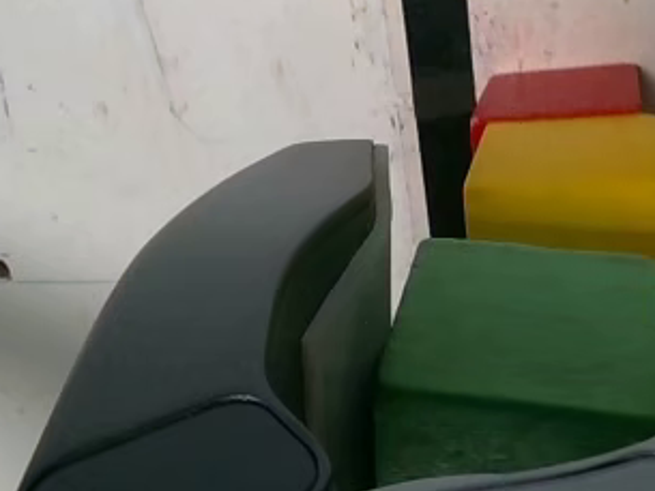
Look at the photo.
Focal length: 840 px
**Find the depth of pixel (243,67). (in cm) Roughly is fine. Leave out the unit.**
25

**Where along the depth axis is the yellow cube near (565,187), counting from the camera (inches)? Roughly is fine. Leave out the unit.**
6

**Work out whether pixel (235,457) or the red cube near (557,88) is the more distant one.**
red cube near (557,88)

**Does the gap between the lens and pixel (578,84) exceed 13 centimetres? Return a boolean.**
True

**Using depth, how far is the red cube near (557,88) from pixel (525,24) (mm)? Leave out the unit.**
24

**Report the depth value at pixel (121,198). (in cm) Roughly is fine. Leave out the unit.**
29

